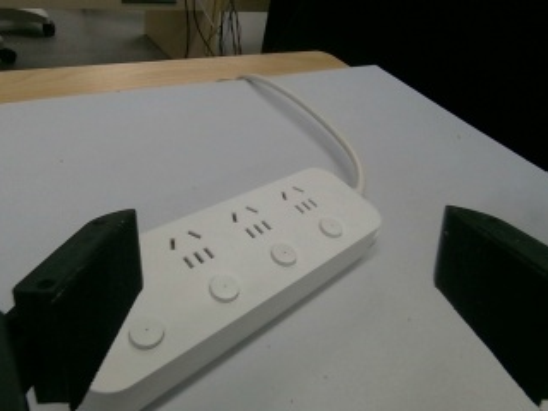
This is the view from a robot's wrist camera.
- depth of the surface at (363, 240)
- 240 mm.
- Work out how far the surface at (220, 389) is from the camera's viewpoint.
- 176 mm.
- Give the pixel coordinates of the strip.
- (256, 257)
